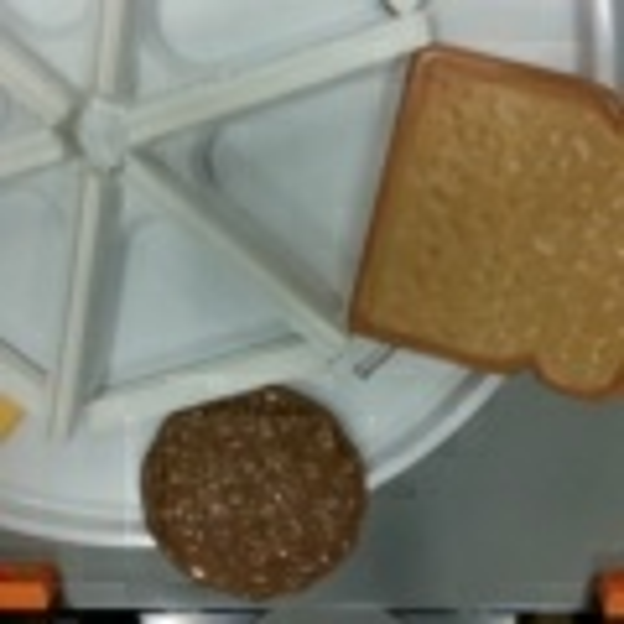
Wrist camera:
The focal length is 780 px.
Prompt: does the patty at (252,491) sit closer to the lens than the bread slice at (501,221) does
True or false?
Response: false

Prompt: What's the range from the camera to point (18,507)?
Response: 26.4 cm

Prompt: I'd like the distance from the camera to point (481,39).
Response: 20.8 cm

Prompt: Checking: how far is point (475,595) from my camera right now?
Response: 39.2 cm

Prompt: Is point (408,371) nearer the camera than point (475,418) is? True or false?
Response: true

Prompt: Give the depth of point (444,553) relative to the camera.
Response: 38.2 cm

